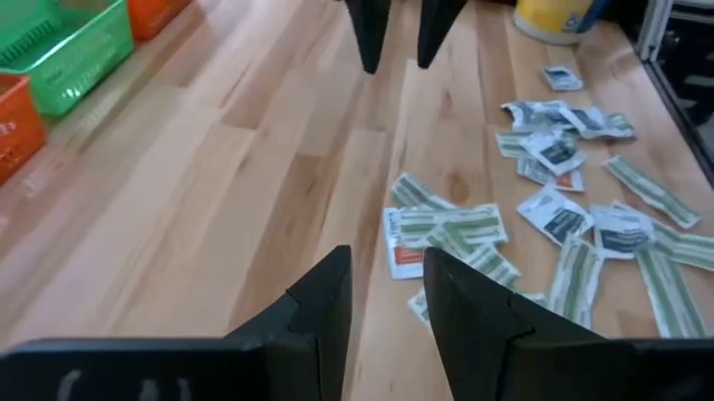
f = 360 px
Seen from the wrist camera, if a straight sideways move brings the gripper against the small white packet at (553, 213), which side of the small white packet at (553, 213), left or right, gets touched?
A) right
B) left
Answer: B) left
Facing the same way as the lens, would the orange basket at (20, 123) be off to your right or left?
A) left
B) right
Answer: A) left
